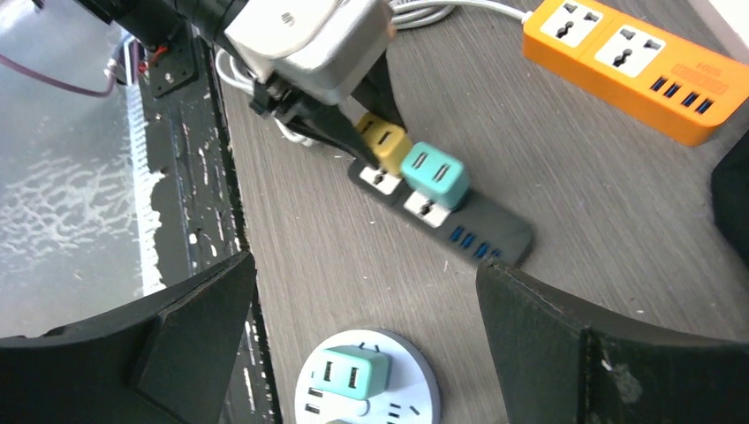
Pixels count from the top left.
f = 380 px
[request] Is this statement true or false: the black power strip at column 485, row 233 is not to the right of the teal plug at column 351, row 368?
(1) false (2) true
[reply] 1
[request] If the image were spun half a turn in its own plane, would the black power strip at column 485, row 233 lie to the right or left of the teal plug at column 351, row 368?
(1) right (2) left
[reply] 2
